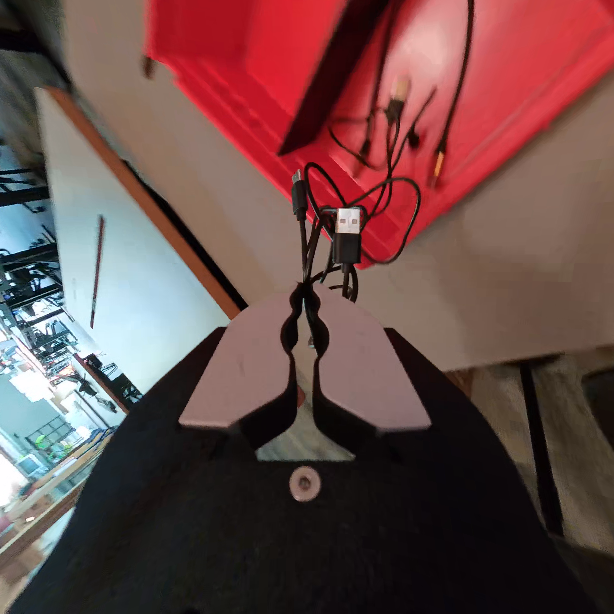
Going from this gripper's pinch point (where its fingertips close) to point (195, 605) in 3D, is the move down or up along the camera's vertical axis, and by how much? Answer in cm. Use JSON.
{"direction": "down", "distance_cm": 5.3}

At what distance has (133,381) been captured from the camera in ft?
4.13

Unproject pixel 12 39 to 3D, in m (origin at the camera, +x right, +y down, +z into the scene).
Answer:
(-1.631, -1.481, 1.426)

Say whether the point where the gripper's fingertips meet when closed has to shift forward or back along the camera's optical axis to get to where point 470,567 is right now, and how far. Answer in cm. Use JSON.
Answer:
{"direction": "back", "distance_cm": 10.4}

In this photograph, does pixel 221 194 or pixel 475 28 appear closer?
pixel 475 28

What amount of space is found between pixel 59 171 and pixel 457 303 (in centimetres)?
81.9

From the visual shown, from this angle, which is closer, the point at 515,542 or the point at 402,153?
the point at 515,542

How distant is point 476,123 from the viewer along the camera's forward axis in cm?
22.1

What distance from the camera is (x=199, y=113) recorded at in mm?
361

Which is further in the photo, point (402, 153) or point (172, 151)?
point (172, 151)

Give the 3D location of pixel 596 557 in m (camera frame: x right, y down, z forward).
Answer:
(0.295, 0.255, 0.262)

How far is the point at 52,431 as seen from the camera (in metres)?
4.54

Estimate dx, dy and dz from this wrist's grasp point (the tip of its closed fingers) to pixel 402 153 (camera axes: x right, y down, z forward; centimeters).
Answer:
(9.6, -14.4, 11.6)

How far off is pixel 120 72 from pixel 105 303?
0.72 meters

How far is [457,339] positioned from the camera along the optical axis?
1.083 feet

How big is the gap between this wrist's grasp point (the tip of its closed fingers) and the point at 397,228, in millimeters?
200

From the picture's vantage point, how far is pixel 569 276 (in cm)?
24.1

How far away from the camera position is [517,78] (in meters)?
0.20

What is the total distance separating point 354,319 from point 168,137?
48.3cm

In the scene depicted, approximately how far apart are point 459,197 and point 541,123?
0.197ft

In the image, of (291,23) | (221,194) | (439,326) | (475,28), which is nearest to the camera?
(475,28)

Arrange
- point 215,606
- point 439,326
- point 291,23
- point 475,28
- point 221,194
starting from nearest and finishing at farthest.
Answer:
point 215,606 → point 475,28 → point 291,23 → point 439,326 → point 221,194

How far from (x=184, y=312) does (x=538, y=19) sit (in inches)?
25.46

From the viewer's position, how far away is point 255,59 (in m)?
0.28

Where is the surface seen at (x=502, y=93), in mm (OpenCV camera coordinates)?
(156, -170, 205)

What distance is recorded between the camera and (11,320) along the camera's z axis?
126.72 inches

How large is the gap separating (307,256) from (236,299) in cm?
43.2
